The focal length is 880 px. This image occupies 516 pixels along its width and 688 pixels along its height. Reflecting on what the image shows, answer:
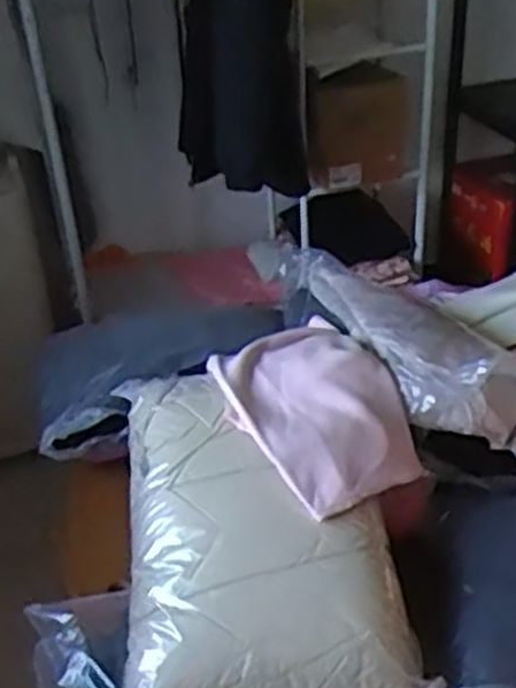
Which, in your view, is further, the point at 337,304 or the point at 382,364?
the point at 337,304

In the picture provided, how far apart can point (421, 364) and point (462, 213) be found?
1.39 metres

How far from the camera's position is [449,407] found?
4.170 ft

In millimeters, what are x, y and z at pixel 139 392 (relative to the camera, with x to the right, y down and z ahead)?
(-182, 75, 1360)

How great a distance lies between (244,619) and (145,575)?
0.15 meters

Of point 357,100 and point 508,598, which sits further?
point 357,100

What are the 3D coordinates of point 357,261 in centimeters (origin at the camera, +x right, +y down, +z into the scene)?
(27.9, -22.9, 243.4)

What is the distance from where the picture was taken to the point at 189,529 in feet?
3.79

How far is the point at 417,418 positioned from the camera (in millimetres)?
1250

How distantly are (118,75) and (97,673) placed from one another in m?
1.56

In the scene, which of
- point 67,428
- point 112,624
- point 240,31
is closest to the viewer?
point 112,624

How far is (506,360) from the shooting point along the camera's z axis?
4.091 ft

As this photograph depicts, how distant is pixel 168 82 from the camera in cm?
232.3

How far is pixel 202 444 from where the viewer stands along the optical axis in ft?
4.07

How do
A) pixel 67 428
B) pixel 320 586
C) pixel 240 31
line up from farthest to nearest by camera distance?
pixel 240 31 > pixel 67 428 > pixel 320 586

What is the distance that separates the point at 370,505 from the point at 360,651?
0.20 metres

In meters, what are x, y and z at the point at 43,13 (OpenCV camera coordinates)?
(-0.482, -0.743, 1.977)

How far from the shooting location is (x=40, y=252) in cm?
211.9

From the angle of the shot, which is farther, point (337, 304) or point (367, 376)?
point (337, 304)

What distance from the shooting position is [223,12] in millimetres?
1734

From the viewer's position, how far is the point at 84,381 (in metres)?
1.58

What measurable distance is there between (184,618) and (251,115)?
105.8 centimetres

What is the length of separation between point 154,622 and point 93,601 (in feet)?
0.57
